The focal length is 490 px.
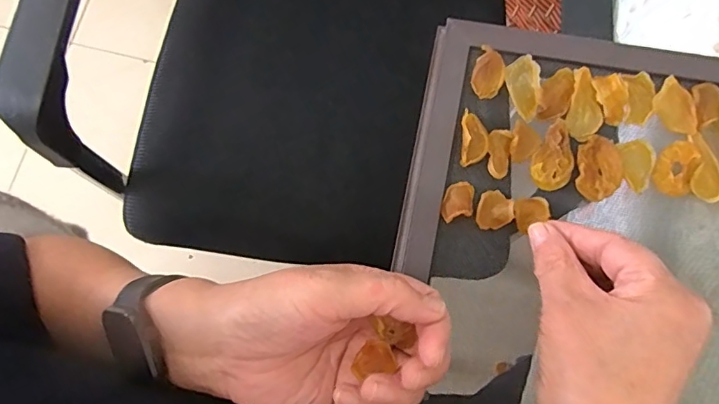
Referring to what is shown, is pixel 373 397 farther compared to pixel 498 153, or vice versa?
pixel 498 153

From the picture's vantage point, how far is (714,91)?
11.58 inches

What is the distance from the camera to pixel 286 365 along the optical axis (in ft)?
0.792

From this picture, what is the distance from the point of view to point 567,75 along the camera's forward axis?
0.301m

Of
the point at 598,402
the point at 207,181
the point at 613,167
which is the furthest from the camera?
the point at 207,181

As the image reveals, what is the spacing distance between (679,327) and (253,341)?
0.184 metres

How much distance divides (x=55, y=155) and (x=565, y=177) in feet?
1.544

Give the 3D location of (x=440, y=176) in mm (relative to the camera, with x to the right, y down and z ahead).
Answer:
(49, -15, 295)

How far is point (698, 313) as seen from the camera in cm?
20.9

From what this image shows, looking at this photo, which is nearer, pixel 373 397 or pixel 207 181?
pixel 373 397

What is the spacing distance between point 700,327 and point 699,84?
16.2 centimetres

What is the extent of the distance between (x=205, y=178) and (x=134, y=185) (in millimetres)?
86

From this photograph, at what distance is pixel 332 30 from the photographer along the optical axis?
0.679 metres

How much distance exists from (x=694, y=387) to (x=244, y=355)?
0.817ft

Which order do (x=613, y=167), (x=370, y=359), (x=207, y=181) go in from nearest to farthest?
1. (x=370, y=359)
2. (x=613, y=167)
3. (x=207, y=181)

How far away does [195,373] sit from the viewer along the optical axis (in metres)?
0.244

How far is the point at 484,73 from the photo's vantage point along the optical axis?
30.0cm

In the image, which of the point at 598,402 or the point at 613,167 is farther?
the point at 613,167

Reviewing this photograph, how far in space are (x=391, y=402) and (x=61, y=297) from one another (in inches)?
7.82

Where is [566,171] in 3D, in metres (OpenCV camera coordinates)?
(0.123, -0.018, 0.292)

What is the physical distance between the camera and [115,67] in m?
1.183

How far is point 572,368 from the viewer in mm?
213

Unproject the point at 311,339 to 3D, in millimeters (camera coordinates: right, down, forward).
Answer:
(-22, 63, 228)
